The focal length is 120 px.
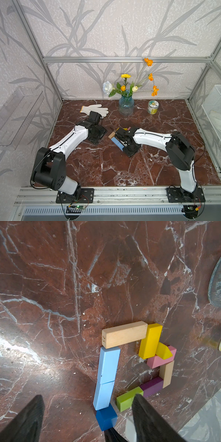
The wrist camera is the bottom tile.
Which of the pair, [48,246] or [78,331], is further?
[78,331]

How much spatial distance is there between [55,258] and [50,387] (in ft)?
0.546

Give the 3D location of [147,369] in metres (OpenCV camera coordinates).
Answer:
(0.079, 0.080, 0.296)

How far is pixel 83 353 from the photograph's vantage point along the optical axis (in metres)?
0.187

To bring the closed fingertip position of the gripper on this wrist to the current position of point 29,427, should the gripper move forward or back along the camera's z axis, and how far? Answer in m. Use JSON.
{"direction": "back", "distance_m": 0.028}

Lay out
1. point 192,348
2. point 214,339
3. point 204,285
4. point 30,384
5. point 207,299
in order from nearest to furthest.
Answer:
point 30,384 < point 204,285 < point 207,299 < point 192,348 < point 214,339

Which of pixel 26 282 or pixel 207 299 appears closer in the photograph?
pixel 26 282

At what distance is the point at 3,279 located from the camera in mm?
103

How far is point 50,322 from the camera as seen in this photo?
0.470ft

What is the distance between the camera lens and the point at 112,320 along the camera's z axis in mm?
192

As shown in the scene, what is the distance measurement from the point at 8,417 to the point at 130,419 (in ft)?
0.961

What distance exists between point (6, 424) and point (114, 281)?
251 mm

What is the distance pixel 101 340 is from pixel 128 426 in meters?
0.293

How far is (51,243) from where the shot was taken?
0.115 meters

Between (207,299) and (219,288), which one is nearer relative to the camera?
(219,288)

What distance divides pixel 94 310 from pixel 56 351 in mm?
75

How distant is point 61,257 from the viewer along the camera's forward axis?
124mm

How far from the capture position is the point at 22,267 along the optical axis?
0.356 feet

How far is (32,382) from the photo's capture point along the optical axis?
0.523ft

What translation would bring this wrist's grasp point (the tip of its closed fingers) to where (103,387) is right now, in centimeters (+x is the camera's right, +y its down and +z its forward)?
(0.3, 4.3, 12.6)

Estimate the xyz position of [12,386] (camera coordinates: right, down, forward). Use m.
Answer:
(-0.131, 0.069, 0.146)

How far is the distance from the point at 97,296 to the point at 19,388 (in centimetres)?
15.9

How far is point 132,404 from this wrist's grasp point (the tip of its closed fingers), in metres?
0.034

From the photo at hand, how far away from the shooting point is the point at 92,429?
281 mm

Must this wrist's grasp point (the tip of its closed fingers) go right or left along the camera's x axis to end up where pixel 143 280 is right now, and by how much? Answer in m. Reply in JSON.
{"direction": "right", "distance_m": 0.063}

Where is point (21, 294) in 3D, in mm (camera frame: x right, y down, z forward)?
(-94, -37, 116)

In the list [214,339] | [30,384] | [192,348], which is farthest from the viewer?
[214,339]
